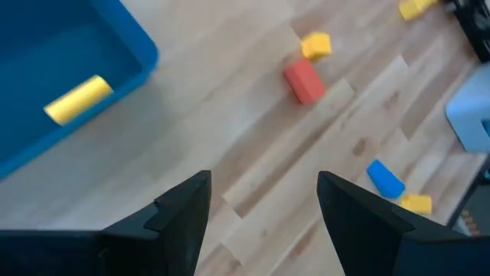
The orange cube at <302, 76> is approximately 42 mm in width.
Measured from the camera, the orange cube at <302, 76> is 350 mm away.
At its longest, the orange cube at <302, 76> measures roughly 63 mm.
